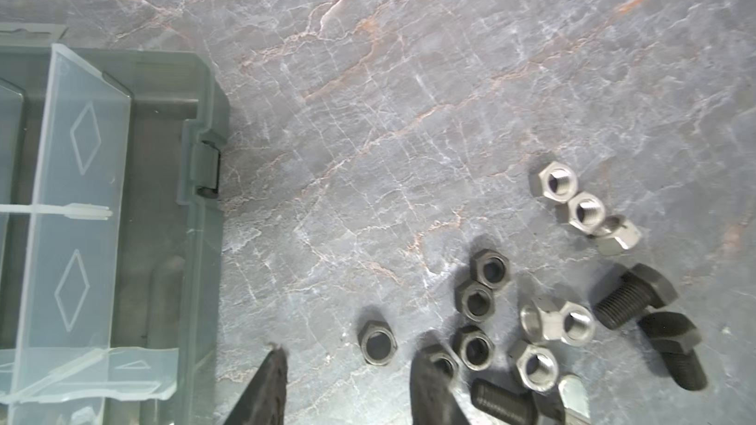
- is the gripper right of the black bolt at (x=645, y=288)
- No
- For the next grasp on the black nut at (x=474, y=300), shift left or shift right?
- Right
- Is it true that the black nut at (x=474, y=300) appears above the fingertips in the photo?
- Yes
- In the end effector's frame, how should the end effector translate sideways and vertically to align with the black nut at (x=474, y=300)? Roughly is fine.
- Right by 8 centimetres and down by 6 centimetres
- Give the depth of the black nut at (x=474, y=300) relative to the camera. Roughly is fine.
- 19 centimetres
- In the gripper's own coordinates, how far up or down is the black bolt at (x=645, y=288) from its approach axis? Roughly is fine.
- Down by 5 centimetres
